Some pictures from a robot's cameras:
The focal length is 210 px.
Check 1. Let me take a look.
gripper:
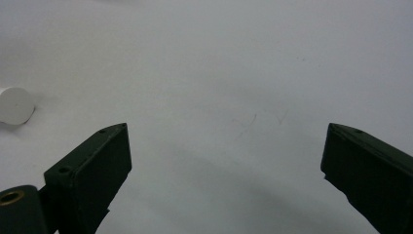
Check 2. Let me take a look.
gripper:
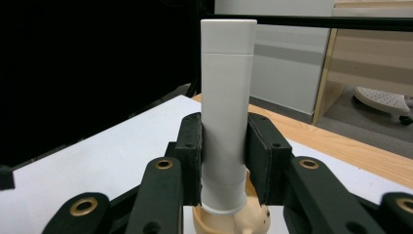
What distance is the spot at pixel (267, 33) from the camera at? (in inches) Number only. 54.4
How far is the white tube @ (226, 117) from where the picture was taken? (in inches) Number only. 3.3
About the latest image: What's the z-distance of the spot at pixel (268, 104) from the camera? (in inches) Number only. 61.9
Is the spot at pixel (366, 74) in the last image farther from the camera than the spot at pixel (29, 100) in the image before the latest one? yes
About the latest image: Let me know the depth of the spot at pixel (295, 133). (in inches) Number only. 16.2
